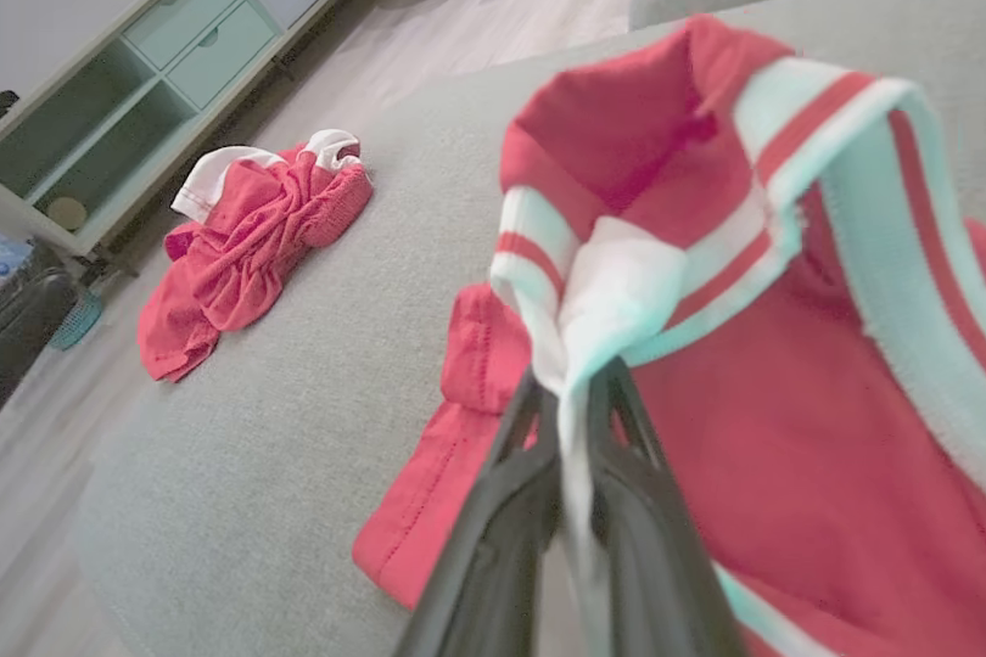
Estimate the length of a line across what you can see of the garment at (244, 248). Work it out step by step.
Physical size ≈ 9.8 cm
Edges: (181, 187), (281, 284)
Size in the image = √((281 − 181)² + (284 − 187)²) = 139 px
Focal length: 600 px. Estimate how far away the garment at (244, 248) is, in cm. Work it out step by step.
Depth = focal length × physical size / size in the image = 600 × 9.8 / 139 = 42.3 cm
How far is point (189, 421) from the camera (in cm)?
39.1
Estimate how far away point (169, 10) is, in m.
1.824
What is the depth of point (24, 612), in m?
1.049
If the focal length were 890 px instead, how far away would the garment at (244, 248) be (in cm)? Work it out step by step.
Depth = focal length × physical size / size in the image = 890 × 9.8 / 139 = 62.7 cm
